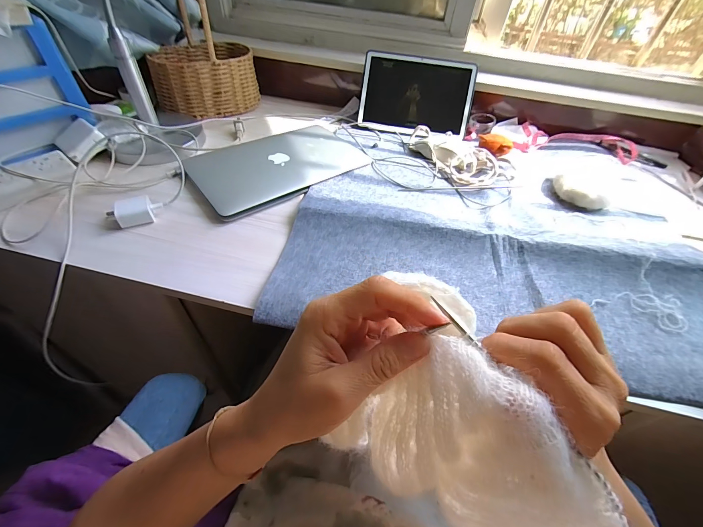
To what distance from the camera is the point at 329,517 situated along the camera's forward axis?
0.35 m

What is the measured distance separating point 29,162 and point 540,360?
0.71 metres

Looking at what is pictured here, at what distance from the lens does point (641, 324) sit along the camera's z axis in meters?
0.39

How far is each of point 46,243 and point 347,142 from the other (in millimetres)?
502

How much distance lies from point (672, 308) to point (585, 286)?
4.00 inches

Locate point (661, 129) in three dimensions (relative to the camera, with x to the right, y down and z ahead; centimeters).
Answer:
(71.2, -30.8, 71.6)

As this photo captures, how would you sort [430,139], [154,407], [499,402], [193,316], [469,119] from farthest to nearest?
[469,119], [430,139], [193,316], [154,407], [499,402]

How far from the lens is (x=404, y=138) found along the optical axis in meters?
0.68

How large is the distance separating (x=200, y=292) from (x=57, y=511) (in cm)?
23.1

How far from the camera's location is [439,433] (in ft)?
0.54

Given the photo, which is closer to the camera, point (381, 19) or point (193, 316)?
point (193, 316)

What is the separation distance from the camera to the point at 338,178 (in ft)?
1.83

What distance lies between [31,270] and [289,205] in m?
0.65

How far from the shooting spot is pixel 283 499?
0.39 meters

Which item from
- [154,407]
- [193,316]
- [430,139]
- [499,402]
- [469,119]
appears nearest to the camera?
[499,402]

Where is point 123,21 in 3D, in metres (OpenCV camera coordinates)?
(-0.450, -0.478, 0.615)

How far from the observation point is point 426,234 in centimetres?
46.3

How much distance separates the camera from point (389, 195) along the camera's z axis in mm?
542

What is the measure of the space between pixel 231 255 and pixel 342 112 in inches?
19.92

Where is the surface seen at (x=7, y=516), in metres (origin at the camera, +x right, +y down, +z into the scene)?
(-0.317, 0.233, 0.287)

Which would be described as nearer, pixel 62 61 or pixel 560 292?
pixel 560 292

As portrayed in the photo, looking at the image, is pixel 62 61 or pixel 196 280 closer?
pixel 196 280

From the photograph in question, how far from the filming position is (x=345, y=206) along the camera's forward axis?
492 millimetres
